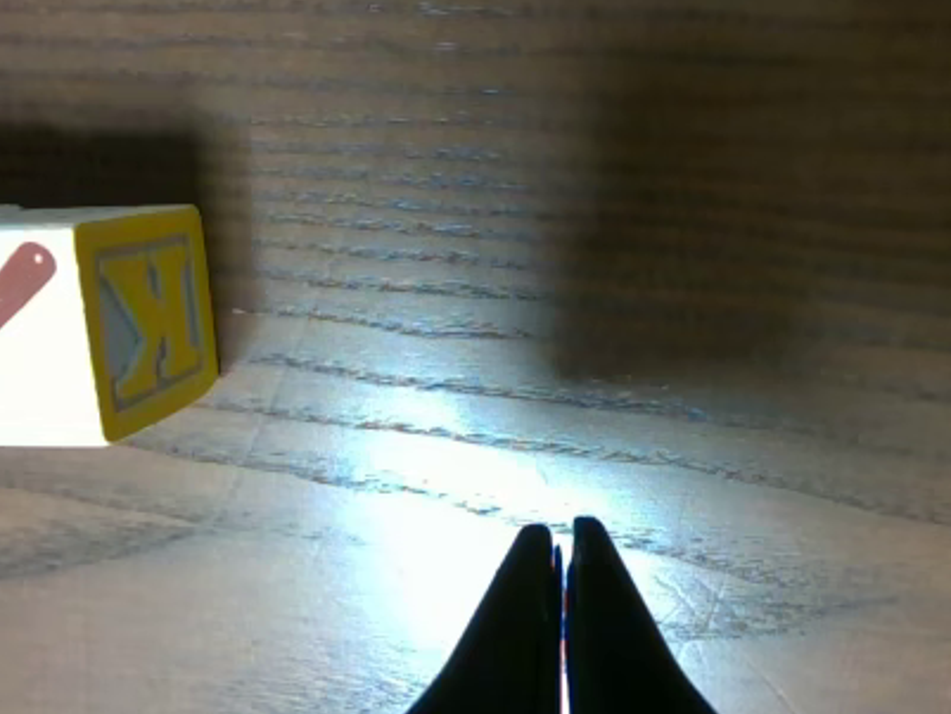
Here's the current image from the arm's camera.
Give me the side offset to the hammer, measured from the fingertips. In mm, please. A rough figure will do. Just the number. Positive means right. -66
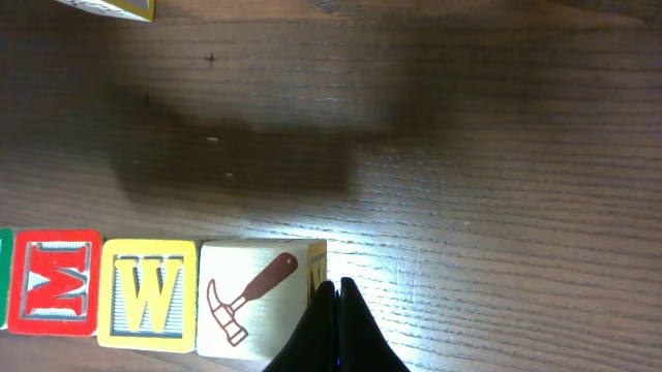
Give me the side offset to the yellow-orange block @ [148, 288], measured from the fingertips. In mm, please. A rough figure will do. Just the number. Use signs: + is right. -47
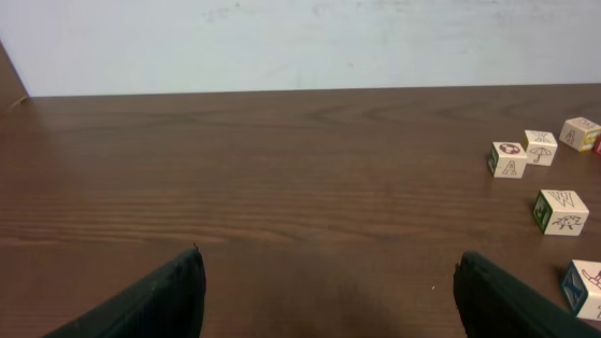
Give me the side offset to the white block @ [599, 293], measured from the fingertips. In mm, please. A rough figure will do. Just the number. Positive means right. +184
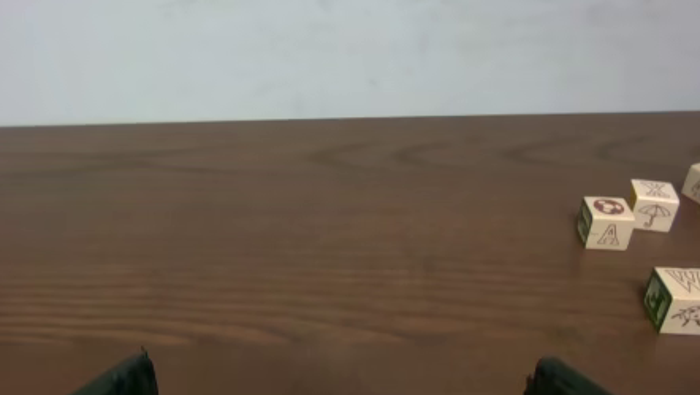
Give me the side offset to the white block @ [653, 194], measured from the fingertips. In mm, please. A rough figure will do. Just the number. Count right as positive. +239
